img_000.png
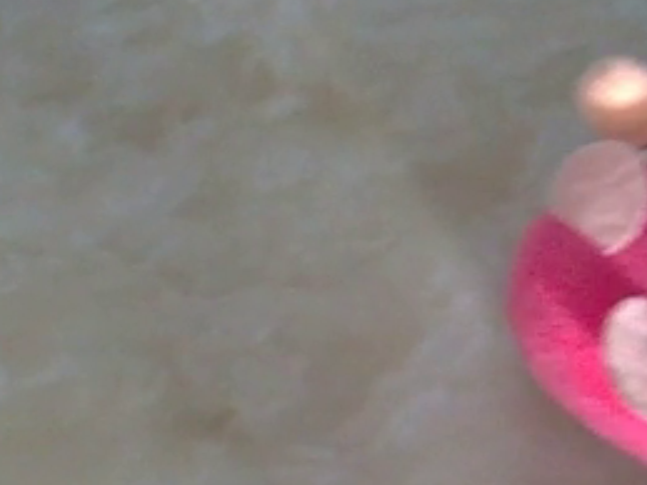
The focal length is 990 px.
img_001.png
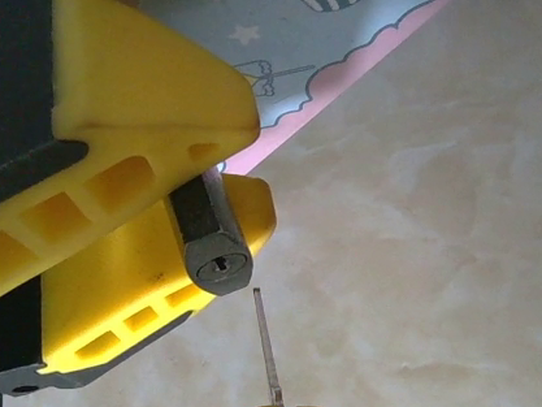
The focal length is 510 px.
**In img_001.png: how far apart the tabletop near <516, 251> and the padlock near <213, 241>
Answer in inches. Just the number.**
3.4

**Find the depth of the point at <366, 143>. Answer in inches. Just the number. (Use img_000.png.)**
14.2

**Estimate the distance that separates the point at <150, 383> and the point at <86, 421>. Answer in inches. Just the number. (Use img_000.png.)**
0.9

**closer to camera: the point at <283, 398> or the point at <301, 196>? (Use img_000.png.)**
point at <283, 398>

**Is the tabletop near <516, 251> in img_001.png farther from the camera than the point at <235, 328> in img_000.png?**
No.

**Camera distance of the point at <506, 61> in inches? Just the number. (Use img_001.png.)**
5.7

